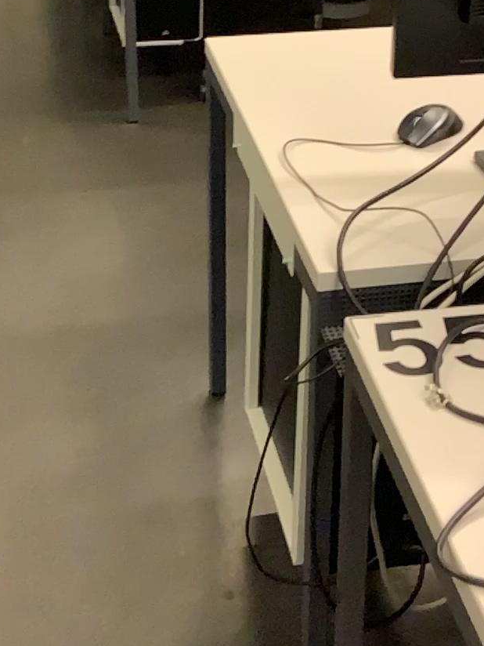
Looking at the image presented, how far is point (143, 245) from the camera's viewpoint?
296 cm

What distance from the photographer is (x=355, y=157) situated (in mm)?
1689

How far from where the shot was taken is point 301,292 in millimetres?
1513

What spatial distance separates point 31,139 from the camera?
3.44 metres

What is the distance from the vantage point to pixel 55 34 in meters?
4.16

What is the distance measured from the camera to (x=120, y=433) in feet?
7.79

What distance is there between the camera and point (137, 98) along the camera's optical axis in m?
3.66

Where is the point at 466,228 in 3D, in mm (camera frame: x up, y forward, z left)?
(115, 1525, -274)

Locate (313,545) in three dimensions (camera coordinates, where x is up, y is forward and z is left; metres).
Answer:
(-0.27, 1.61, -0.09)

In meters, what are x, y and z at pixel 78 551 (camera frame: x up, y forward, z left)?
(-0.37, 2.12, 0.27)

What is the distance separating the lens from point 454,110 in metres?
1.80

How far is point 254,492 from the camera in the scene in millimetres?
2224
